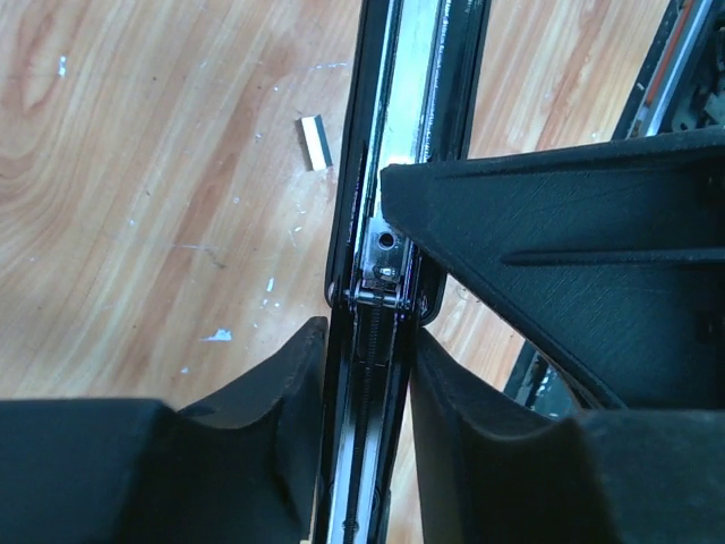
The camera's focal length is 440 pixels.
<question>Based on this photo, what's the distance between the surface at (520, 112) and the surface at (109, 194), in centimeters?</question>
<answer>~28.1 centimeters</answer>
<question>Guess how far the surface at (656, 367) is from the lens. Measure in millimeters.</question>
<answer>~95 millimeters</answer>
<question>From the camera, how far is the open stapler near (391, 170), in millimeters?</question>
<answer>~109 millimeters</answer>
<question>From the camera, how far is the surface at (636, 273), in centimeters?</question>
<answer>~9.6 centimeters</answer>
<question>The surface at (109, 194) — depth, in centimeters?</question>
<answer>~23.1 centimeters</answer>
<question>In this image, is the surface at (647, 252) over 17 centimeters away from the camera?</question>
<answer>No</answer>
